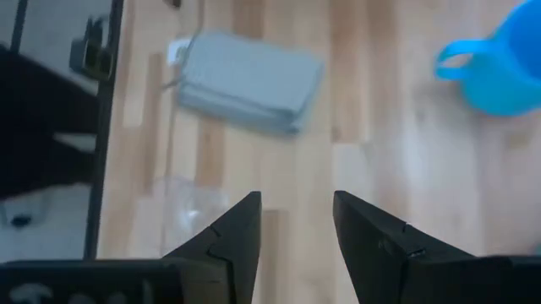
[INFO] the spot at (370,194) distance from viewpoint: 31 centimeters.
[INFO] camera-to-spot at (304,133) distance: 34 centimeters.
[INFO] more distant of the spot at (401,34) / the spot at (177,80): The spot at (177,80).
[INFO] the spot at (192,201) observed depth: 36 centimeters.
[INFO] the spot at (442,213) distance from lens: 29 centimeters.
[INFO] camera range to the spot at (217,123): 37 centimeters.
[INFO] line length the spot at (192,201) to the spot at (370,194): 22 centimeters.
